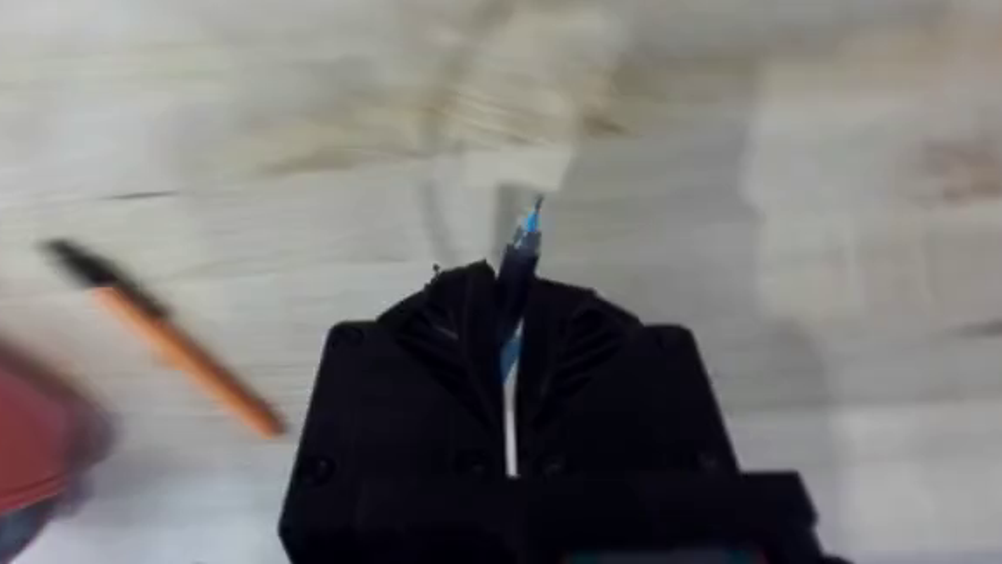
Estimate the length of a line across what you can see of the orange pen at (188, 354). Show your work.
Actual span ≈ 14.6 cm
Edges: (54, 240), (279, 432)
Span in the image = sqrt((279 - 54)^2 + (432 - 240)^2) = 296 px
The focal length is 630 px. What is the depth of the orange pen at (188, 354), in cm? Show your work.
Depth = focal length * actual span / span in the image = 630 * 14.6 / 296 = 31.1 cm
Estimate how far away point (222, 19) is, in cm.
28.0
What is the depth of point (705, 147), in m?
0.275
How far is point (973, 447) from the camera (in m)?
0.295
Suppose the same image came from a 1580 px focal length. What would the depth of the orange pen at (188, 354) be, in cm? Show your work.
Depth = focal length * actual span / span in the image = 1580 * 14.6 / 296 = 77.9 cm
